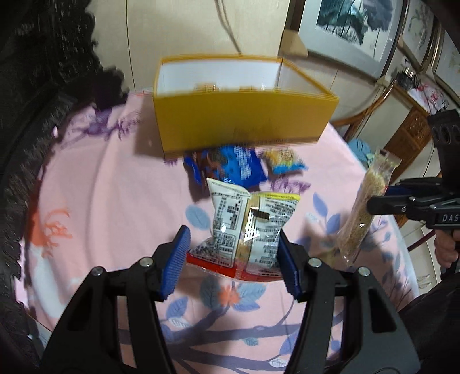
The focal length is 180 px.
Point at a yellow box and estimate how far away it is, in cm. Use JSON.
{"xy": [264, 100], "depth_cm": 23.8}
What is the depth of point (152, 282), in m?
0.062
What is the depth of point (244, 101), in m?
0.232
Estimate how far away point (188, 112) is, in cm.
22.4
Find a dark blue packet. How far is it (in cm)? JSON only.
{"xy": [230, 164], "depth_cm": 26.4}
